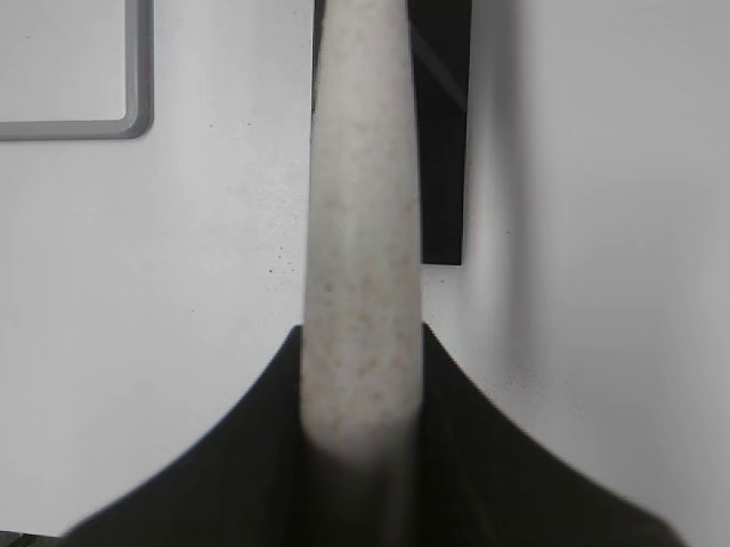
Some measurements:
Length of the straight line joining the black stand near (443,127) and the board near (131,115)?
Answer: 0.160 m
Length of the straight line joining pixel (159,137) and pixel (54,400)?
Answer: 0.154 m
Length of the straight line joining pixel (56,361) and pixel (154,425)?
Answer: 0.064 m
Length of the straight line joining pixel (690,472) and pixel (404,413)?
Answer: 0.252 m
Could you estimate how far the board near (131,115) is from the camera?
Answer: 0.292 m
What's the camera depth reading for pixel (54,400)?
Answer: 0.307 m
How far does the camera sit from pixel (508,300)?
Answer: 0.278 m
